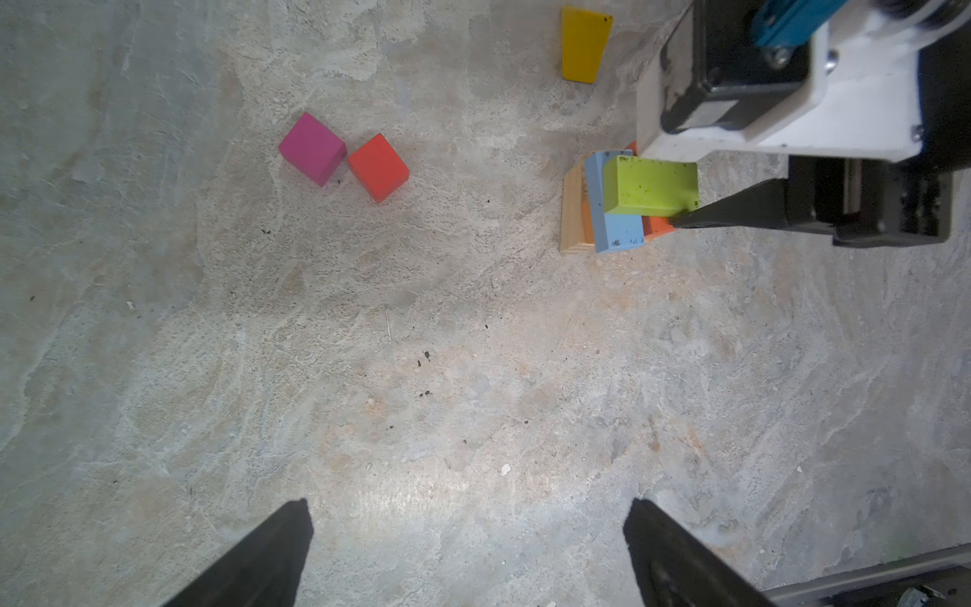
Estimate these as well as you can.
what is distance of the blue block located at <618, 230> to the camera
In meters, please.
0.223 meters

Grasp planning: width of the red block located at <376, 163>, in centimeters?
3.1 centimeters

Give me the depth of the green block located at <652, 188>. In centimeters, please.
21.2 centimeters

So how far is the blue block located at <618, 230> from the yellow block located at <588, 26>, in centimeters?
16.1 centimeters

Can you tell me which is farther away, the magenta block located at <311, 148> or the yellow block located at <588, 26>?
the yellow block

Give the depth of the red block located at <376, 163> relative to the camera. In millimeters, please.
232 millimeters

